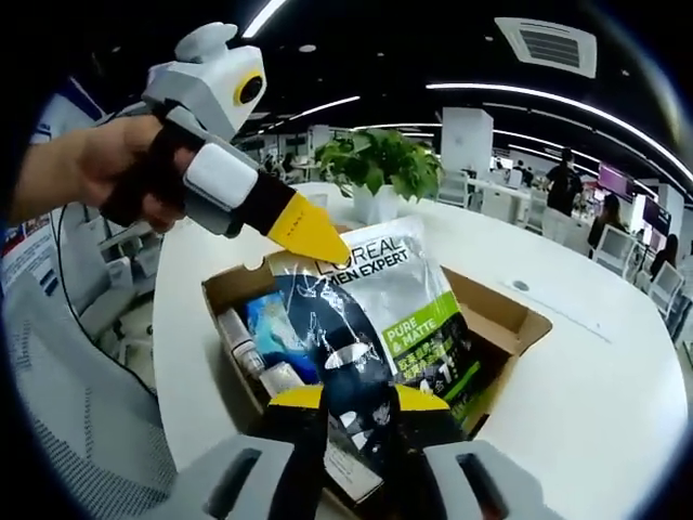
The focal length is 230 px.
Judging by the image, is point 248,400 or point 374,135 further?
point 374,135

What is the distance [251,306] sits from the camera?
0.898ft

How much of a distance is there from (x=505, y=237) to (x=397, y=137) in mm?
480

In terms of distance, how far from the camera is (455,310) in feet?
0.512

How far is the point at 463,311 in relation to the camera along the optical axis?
0.908 feet

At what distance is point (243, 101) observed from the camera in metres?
0.106

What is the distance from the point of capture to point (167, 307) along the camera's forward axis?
1.042 ft

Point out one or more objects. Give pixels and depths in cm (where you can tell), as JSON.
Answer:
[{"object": "blue EDI pack", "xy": [271, 325], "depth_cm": 26.6}, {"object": "white table", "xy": [606, 412]}, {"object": "open cardboard shoe box", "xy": [500, 316], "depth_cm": 27.0}, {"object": "small tube", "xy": [238, 338], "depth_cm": 21.4}, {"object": "potted plant", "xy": [379, 161], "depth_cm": 53.6}, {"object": "grey mesh chair", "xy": [64, 400]}]

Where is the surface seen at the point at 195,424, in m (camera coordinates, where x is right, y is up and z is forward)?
(-0.164, -0.150, 0.155)

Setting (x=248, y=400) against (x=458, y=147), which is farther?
(x=458, y=147)

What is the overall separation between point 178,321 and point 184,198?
1.013ft

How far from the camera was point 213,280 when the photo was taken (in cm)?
23.9

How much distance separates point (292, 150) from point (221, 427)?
6.745 meters

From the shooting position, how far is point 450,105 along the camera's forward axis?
12.920 ft

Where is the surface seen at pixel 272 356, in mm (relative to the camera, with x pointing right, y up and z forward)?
(-81, -77, 203)

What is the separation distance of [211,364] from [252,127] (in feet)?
22.495

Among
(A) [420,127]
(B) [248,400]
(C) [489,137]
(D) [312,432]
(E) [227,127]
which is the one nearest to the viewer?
(D) [312,432]

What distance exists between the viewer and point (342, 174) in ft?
2.045
